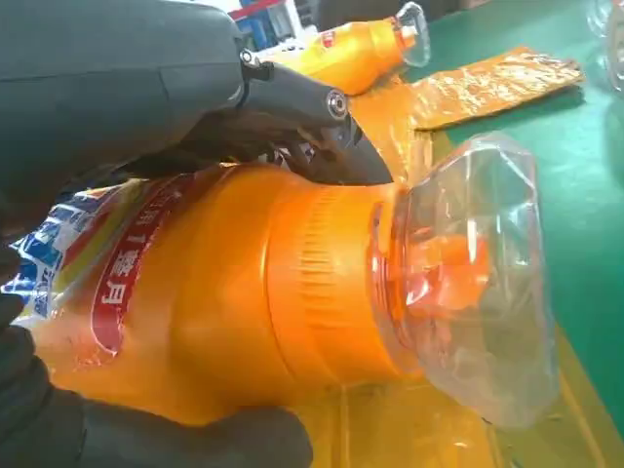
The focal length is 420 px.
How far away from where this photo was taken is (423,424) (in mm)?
134

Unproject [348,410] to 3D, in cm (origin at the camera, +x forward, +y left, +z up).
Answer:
(14.6, -1.3, -6.3)

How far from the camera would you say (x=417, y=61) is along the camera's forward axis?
468 mm

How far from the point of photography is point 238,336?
0.113 meters

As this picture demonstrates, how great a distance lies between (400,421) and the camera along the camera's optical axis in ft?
0.450

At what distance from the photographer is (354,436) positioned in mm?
138

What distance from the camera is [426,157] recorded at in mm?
288

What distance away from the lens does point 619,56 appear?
269mm

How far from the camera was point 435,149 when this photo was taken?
297 millimetres

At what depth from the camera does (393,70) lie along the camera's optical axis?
462mm

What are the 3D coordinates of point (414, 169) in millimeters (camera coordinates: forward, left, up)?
(274, -68, 43)
